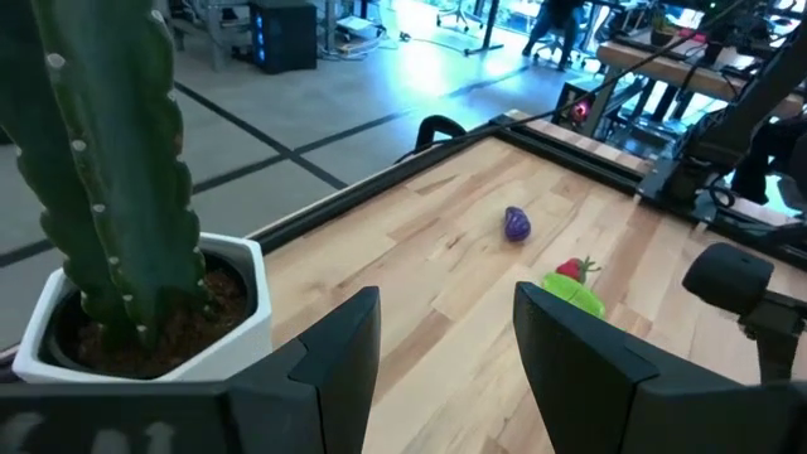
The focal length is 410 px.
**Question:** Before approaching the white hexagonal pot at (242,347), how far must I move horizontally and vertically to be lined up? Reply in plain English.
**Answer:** Needs 114 mm to the left and 100 mm down to point at the white hexagonal pot at (242,347).

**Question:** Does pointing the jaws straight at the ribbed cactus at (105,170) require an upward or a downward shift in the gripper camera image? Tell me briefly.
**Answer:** Should be up.

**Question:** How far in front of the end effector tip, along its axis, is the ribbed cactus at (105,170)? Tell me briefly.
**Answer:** Roughly 75 mm ahead of the tips.

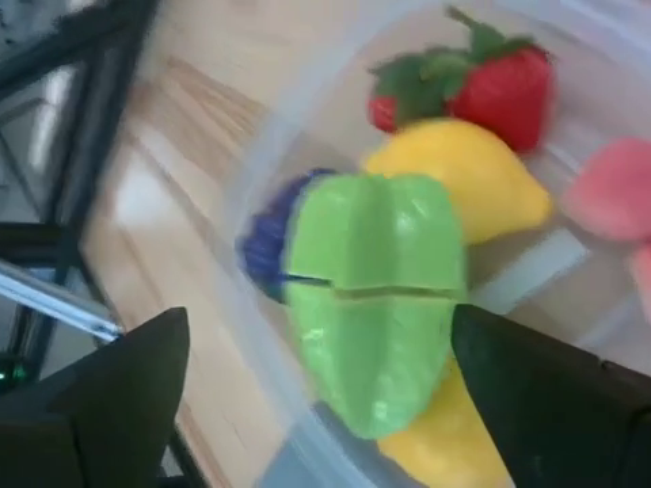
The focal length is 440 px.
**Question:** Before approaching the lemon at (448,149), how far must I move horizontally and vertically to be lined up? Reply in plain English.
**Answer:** Needs 43 mm to the right and 35 mm up to point at the lemon at (448,149).

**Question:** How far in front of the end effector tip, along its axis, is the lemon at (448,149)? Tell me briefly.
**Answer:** Roughly 48 mm ahead of the tips.

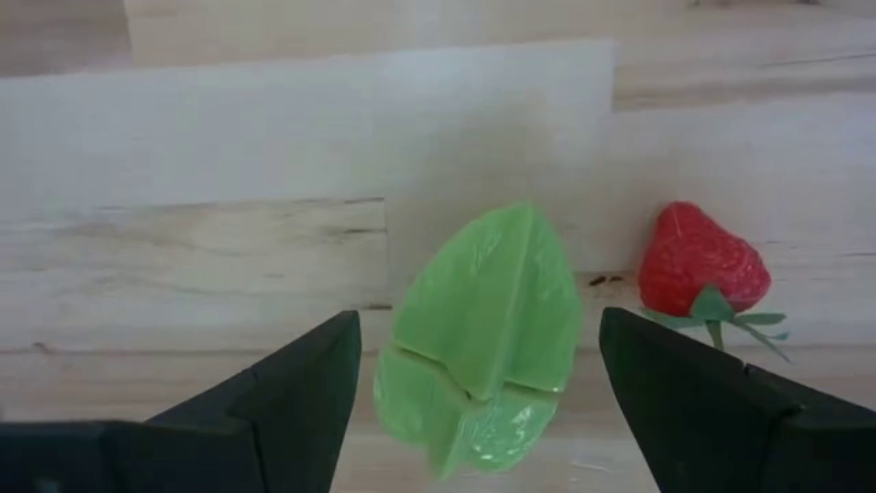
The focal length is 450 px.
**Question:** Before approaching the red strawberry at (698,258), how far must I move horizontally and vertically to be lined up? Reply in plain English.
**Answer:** Needs 57 mm to the right and 13 mm up to point at the red strawberry at (698,258).

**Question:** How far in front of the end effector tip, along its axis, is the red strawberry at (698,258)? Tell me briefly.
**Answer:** Roughly 11 mm ahead of the tips.

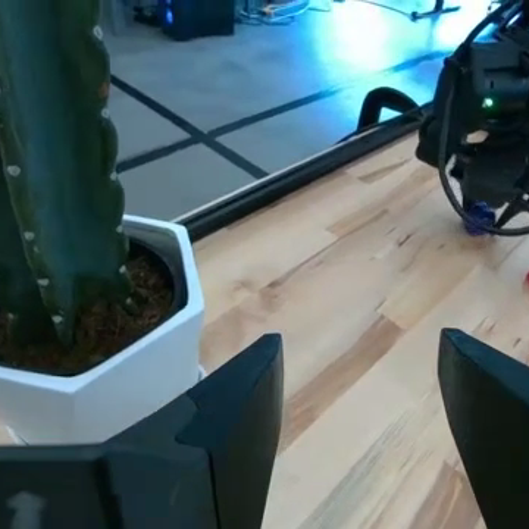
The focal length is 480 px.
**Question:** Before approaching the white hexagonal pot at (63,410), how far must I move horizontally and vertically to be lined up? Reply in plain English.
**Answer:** Needs 129 mm to the left and 84 mm down to point at the white hexagonal pot at (63,410).

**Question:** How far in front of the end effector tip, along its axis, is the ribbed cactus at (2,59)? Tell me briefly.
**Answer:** Roughly 69 mm ahead of the tips.

